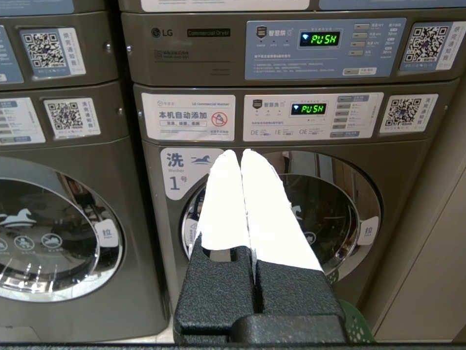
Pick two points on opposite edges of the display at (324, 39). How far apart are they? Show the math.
Real span ≈ 6.7 cm
Endpoints: (299, 39), (339, 39)
Span in the image = 339 − 299 = 40 px
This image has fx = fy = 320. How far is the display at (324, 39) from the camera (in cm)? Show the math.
Depth = focal length × real span / span in the image = 320 × 6.7 / 40 = 53.6 cm
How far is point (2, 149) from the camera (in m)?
0.68
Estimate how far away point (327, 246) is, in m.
0.87
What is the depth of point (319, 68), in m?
0.57
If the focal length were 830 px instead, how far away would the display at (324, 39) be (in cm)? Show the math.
Depth = focal length × real span / span in the image = 830 × 6.7 / 40 = 139.0 cm
